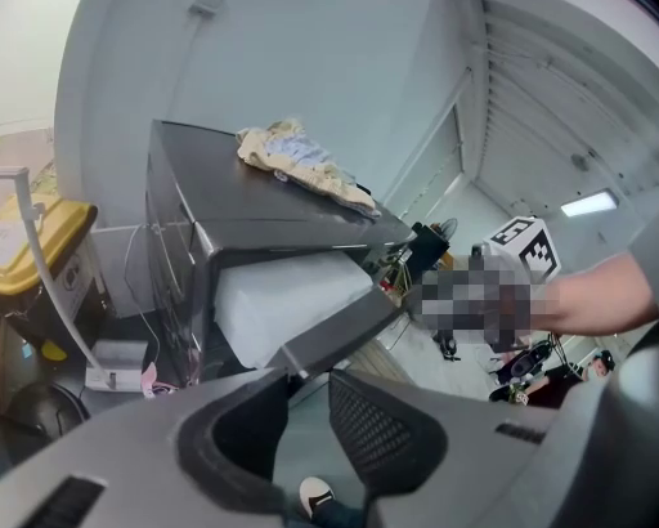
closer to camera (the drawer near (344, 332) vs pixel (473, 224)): The drawer near (344, 332).
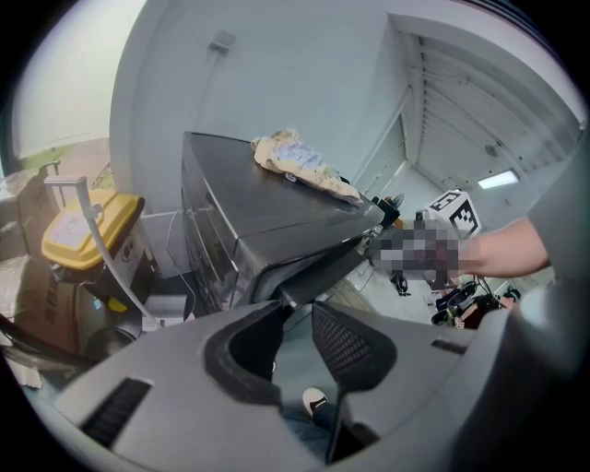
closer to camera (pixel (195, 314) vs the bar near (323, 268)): The bar near (323, 268).
